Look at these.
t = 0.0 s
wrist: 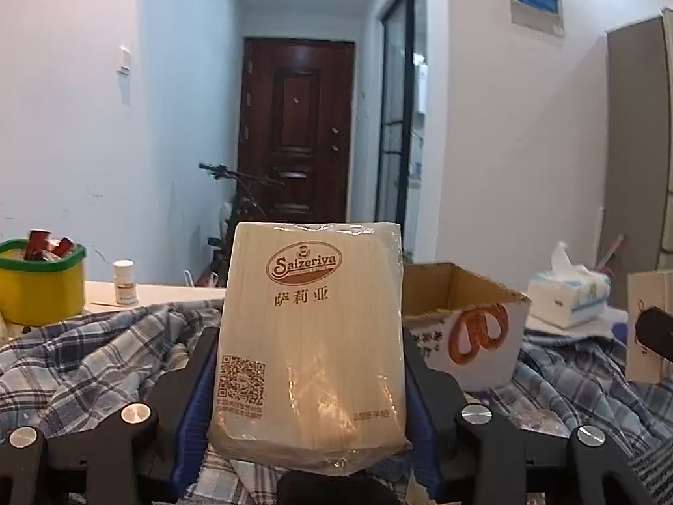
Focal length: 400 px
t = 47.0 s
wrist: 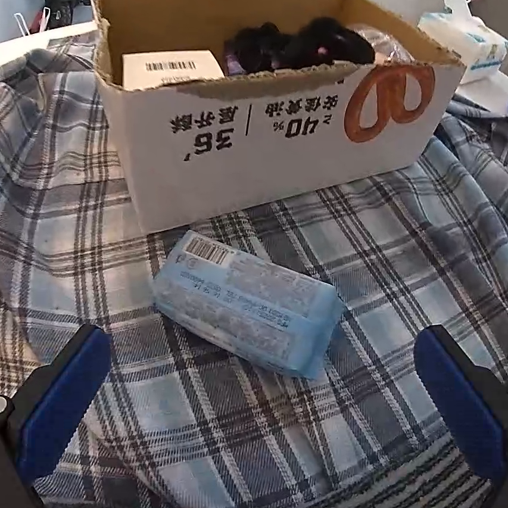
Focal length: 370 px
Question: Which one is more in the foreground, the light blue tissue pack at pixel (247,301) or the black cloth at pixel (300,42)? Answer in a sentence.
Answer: The nearer to the camera, of the light blue tissue pack at pixel (247,301) and the black cloth at pixel (300,42), is the light blue tissue pack.

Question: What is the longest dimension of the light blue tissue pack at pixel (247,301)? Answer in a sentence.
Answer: Based on the photo, the length of the light blue tissue pack at pixel (247,301) is estimated at 8.2 cm.

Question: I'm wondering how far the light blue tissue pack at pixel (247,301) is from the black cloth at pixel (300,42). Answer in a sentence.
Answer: The black cloth at pixel (300,42) and the light blue tissue pack at pixel (247,301) sit about 14.4 cm from each other.

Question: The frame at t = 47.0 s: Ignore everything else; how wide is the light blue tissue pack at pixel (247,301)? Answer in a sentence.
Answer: The light blue tissue pack at pixel (247,301) is roughly 4.3 cm across.

